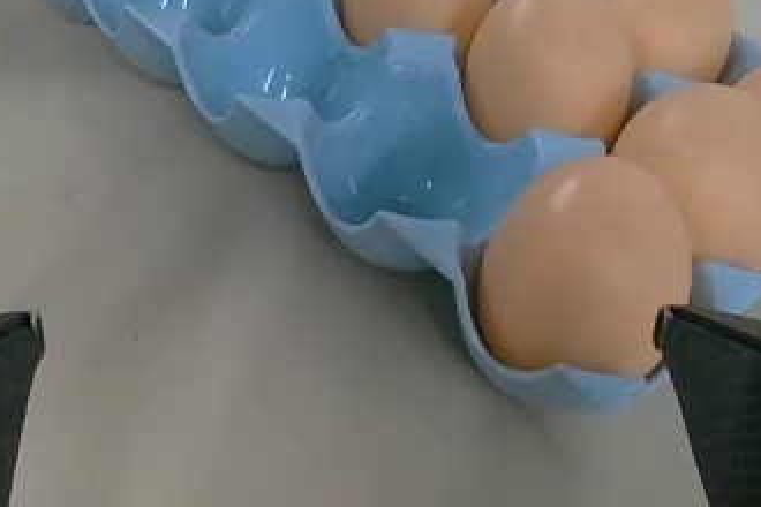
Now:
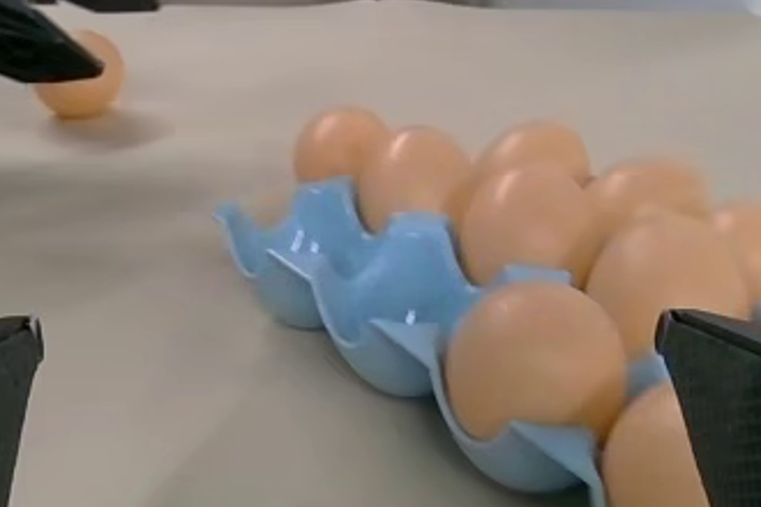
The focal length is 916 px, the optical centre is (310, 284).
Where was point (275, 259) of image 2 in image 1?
out of view
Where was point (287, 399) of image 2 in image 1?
[70, 90]
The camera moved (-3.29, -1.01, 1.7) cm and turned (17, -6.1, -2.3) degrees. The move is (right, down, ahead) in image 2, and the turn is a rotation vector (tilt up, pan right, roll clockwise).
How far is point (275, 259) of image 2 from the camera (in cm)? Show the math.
In image 1: out of view, so can't triangulate
Depth: about 26.6 cm
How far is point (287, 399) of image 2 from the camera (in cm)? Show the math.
In image 1: (70, 90)
Lens distortion: small
Without the rotation = (70, 90) rotated by (-17, 6.1, 2.3) degrees = (178, 359)
Shift in x = 178 - 287 = -109 px
Pixels from centre = 178 - 310 = -132 px
Depth = (focal length * move right - pixels from centre * move ahead) / shift = (916 * (-3.29) - (-132) * 1.7) / (-109) = (-3013.64 - (-224.4)) / (-109) = -2789.24 / (-109) = 25.6 cm
